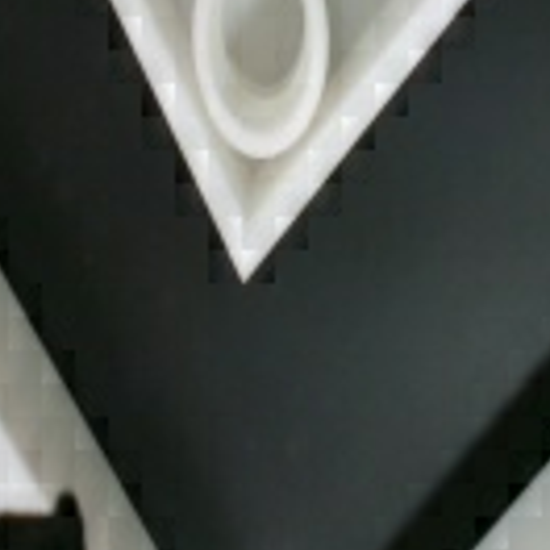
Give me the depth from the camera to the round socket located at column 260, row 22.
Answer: About 182 millimeters.
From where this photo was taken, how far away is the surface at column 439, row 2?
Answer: About 152 millimeters from the camera.
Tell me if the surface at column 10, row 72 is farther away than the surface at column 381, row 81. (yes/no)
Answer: Yes
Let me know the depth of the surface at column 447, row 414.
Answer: It's roughly 207 millimeters from the lens.
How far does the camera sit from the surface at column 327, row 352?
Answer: 203 millimeters.
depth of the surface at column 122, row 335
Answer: Somewhere near 203 millimeters.
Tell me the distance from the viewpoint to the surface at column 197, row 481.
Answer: Depth: 212 millimeters.
